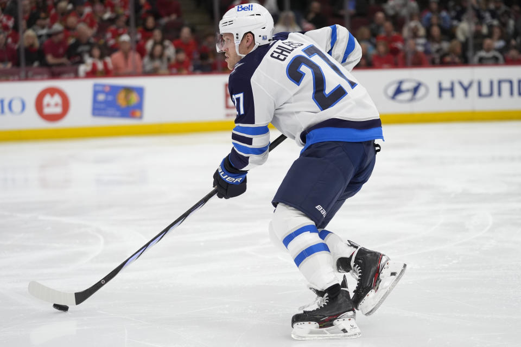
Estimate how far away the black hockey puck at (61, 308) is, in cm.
498.8
